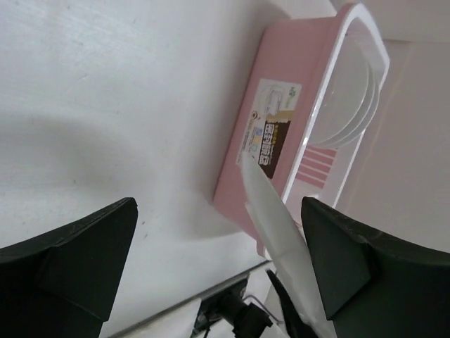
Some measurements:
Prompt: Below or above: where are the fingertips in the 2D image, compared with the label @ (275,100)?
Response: Below.

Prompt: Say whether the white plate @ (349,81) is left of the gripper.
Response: No.

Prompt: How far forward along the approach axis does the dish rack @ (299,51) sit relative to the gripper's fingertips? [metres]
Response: 0.318

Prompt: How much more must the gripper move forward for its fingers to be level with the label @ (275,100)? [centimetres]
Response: 27.9

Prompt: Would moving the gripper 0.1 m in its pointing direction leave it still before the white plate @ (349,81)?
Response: Yes.

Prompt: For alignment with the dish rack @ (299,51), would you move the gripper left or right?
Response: right

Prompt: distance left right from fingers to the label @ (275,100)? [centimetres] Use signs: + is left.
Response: -8.4

